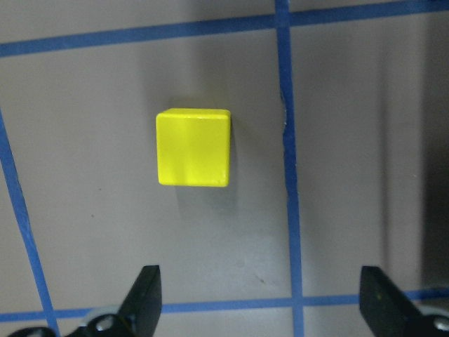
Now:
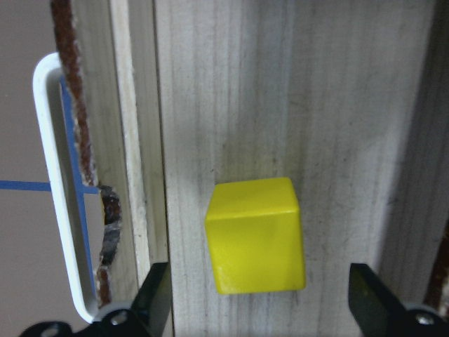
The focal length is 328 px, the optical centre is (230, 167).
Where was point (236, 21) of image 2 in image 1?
out of view
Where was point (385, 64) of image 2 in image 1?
out of view
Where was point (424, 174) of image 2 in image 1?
out of view
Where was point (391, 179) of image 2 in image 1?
out of view
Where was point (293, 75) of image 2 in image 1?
out of view
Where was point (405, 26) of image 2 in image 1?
out of view
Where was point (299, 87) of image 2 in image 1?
out of view
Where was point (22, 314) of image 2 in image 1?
out of view
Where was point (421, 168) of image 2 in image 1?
out of view
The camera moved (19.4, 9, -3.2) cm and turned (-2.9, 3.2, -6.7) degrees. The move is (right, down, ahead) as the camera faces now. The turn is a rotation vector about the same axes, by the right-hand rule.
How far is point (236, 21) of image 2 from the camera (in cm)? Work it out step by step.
Same point in image 1: out of view, so can't triangulate
Depth by eye ≈ 18.9 cm
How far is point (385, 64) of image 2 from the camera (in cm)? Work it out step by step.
Same point in image 1: out of view, so can't triangulate
Depth by eye ≈ 19.1 cm
